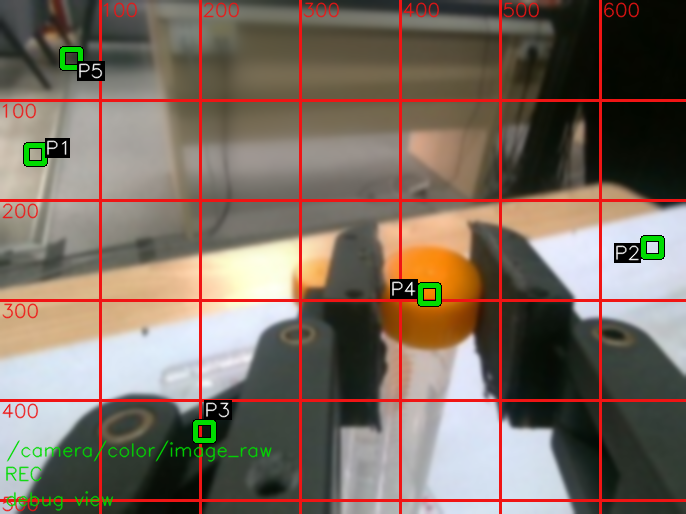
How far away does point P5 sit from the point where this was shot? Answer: 328.2 centimetres
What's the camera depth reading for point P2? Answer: 44.2 centimetres
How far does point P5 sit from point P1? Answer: 165.1 centimetres
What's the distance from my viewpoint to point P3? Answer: 6.9 centimetres
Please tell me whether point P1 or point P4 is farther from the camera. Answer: point P1
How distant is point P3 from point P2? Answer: 50.0 centimetres
